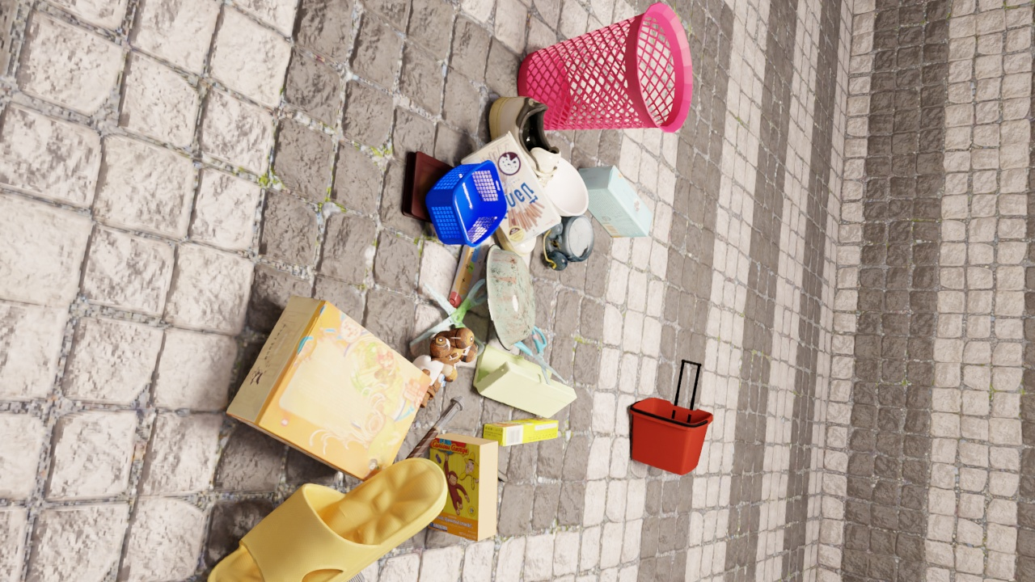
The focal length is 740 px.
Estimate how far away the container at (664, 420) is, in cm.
147.5
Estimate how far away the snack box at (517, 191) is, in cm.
106.5
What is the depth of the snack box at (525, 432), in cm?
116.0
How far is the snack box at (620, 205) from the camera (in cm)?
134.4
